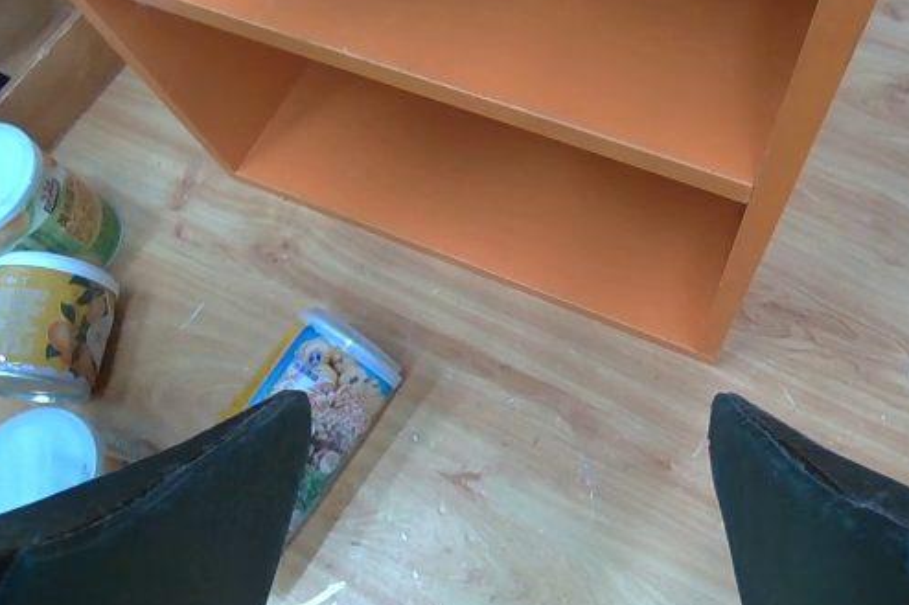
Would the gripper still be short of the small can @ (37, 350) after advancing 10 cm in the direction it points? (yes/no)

Yes.

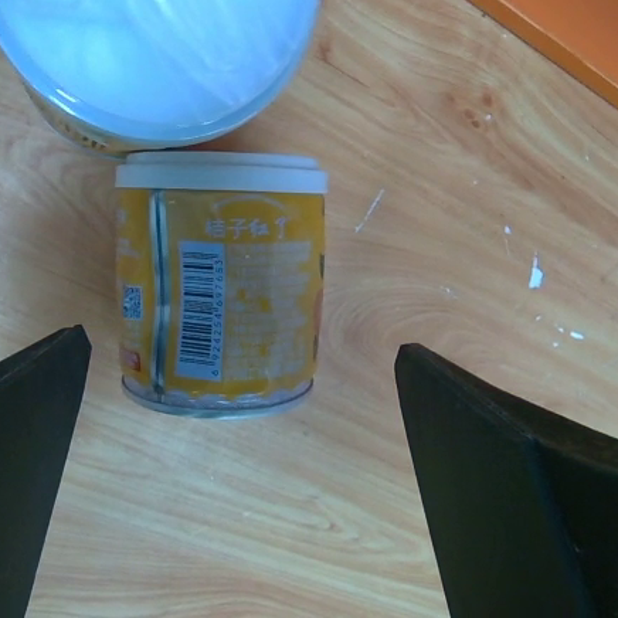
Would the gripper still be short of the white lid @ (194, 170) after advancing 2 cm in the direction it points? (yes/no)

Yes.

